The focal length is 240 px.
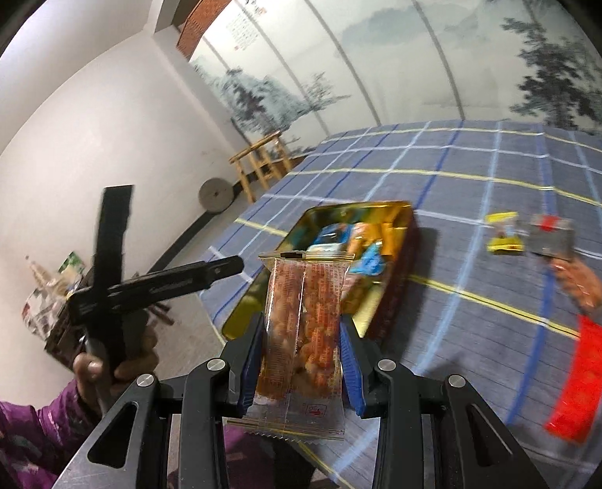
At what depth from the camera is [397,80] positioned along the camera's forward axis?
920 millimetres

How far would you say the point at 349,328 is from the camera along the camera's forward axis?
4.11 inches

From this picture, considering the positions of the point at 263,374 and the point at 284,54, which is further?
the point at 284,54

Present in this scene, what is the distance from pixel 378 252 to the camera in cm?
26.9

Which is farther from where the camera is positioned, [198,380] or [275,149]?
[275,149]

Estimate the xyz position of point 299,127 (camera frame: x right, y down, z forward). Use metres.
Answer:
(-0.015, -0.921, 1.734)

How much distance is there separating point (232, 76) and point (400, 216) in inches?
80.02

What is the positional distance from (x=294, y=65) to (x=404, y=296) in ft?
5.238

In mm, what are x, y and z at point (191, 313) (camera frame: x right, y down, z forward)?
(-875, 541, 1732)

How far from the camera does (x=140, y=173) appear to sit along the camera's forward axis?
8.114 feet

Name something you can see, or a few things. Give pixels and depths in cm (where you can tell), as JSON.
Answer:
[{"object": "yellow packet", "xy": [504, 237], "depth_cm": 19.7}, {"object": "red packet", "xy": [580, 378]}, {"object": "clear orange-red snack packet", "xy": [302, 324]}, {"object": "tin", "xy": [397, 265], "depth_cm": 22.5}, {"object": "orange packet", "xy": [580, 281]}, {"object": "grey-red packet", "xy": [550, 237]}]

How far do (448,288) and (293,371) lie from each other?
198 mm

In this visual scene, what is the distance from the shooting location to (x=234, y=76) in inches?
62.93

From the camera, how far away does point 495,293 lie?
0.180 meters

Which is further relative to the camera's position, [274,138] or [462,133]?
[274,138]

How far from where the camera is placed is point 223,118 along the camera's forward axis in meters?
2.879

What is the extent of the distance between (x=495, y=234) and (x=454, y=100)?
3.216 feet

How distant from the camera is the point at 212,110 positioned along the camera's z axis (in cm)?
278.9
